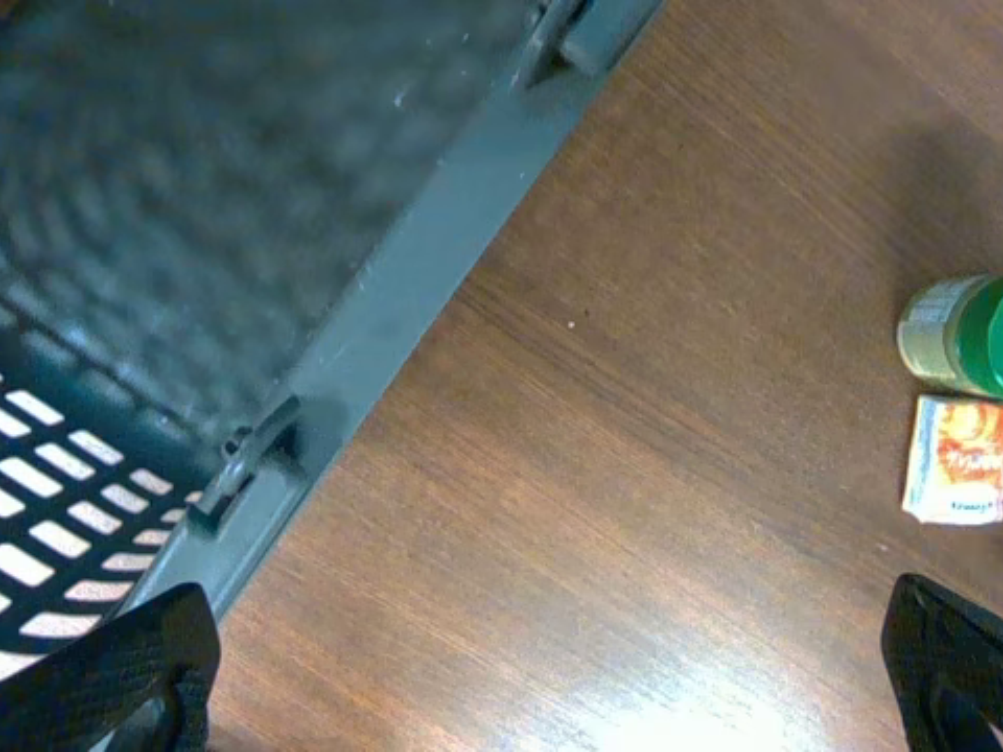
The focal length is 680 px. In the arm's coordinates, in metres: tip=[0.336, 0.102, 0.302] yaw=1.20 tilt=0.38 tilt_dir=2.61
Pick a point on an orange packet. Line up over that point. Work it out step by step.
Orange packet: pixel (964, 435)
Going straight down, the gripper lands at: (518, 392)
Error right in the image ≈ 0.264 m
Error up in the image ≈ -0.021 m
Image right, in the arm's axes = (cos(yaw), sin(yaw)) = (cos(1.20), sin(1.20)) = (0.362, 0.932)
Image up, in the arm's axes = (-sin(yaw), cos(yaw)) = (-0.932, 0.362)
Move = error right · image right + error up · image up = 0.264 · (0.362, 0.932) + (-0.021) · (-0.932, 0.362) = (0.115, 0.238) m
New position = tip + move = (0.336, 0.102) + (0.115, 0.238) = (0.451, 0.340) m
Length of the move = √(0.115² + 0.238²) = 0.264 m
Lined up before moving (within 0.02 m)? 0.264 ≥ 0.02, so no
